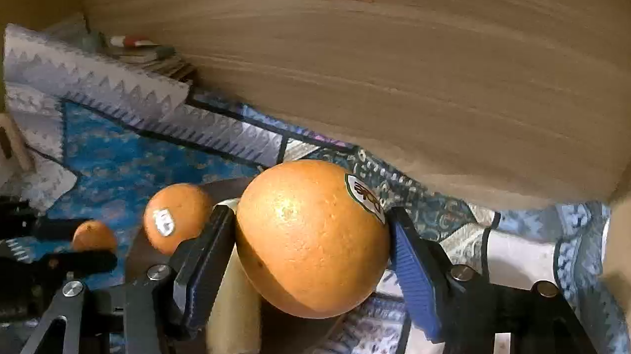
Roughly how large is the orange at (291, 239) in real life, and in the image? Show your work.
Physical span ≈ 5.1 cm
Edge pixels: (236, 239), (389, 239)
Apparent span = 389 − 236 = 153 px
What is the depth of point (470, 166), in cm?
27.7
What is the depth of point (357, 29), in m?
0.258
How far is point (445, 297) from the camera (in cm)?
6.3
